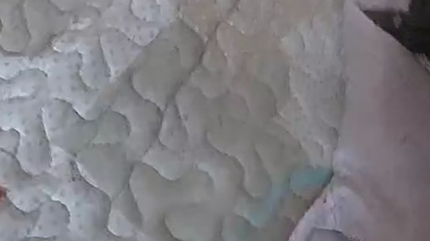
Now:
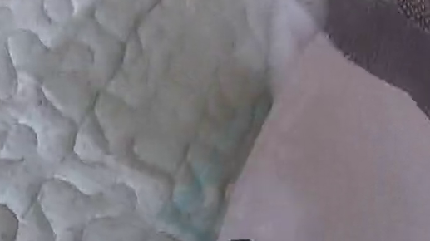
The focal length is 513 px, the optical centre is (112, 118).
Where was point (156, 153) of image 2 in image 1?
[189, 228]
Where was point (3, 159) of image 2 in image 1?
[35, 237]
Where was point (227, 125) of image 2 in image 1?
[262, 198]
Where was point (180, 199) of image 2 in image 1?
out of view
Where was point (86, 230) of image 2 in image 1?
out of view
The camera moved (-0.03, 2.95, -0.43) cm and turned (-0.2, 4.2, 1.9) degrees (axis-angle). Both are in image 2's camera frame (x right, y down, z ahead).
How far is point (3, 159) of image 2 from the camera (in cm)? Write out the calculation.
In image 1: (35, 237)
Lens distortion: small
With the camera's turn undone = (35, 237) rotated by (0.2, -4.2, -1.9) degrees = (0, 240)
Disparity in y = 240 - 159 = 81 px
Pixels from centre = 240 - 118 = 122 px
Depth = (focal length * move down - pixels from centre * move ahead) / disparity = (513 * 2.95 - 122 * (-0.43)) / 81 = (1513.35 - (-52.46)) / 81 = 1565.81 / 81 = 19.3 cm
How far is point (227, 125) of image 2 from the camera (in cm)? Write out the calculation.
In image 1: (262, 198)
Lens distortion: too large to triangulate
Estimated depth: about 22.8 cm
